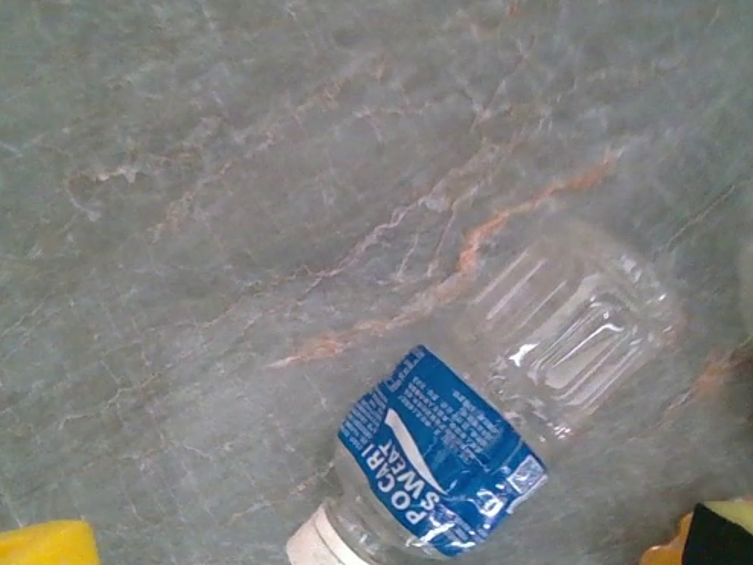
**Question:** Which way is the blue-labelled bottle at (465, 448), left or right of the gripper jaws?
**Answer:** right

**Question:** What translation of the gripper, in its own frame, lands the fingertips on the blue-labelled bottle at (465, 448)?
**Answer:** right 2.5 centimeters, then down 5.1 centimeters, then forward 8.6 centimeters

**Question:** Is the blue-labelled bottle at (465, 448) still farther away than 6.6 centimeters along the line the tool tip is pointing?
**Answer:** yes

